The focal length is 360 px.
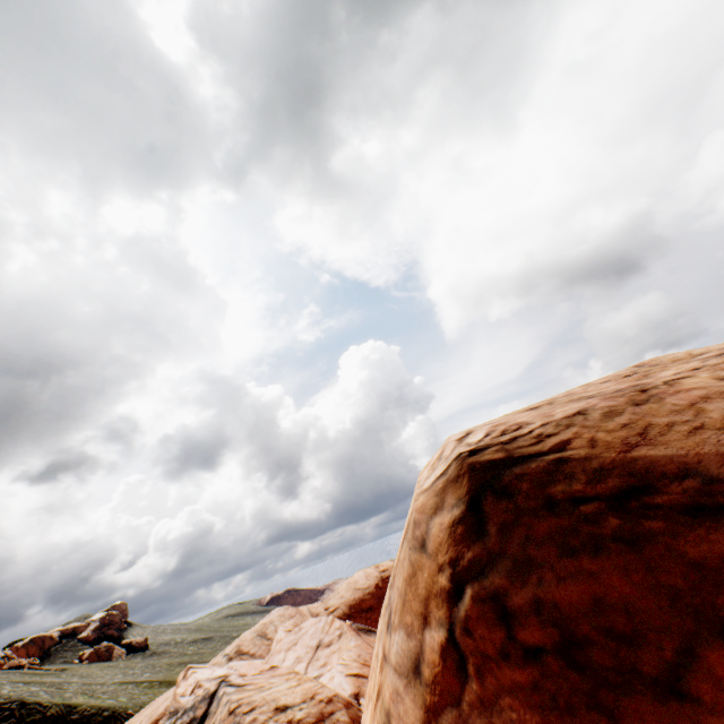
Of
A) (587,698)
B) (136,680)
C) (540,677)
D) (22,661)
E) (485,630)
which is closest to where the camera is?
(587,698)

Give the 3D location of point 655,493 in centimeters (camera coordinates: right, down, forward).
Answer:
(262, 118, 324)

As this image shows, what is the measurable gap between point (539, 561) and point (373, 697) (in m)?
3.90

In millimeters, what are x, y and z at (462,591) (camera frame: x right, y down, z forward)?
(952, 2179, 3443)

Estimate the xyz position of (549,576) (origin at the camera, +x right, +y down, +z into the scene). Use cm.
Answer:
(162, 186, 314)

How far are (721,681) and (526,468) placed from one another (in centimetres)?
185

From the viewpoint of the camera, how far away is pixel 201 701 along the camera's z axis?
13.0 meters

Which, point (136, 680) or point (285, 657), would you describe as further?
point (136, 680)

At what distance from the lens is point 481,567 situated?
343 centimetres

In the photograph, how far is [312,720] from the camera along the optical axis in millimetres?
10961

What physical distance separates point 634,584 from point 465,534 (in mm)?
1370

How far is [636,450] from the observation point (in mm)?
3680

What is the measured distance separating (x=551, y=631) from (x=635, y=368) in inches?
337

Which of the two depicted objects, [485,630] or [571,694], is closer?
[571,694]

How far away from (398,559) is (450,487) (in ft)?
5.42

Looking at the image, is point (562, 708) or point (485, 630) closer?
point (562, 708)

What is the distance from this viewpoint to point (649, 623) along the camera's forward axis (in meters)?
2.68

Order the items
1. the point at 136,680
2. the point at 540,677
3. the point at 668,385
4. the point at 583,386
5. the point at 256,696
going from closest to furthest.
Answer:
the point at 540,677 < the point at 668,385 < the point at 583,386 < the point at 256,696 < the point at 136,680

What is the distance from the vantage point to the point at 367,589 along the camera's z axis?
28.7 meters

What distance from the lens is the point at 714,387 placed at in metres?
4.86

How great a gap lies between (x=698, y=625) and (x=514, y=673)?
1.39 m

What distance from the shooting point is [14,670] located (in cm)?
6100

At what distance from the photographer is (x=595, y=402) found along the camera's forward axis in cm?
530
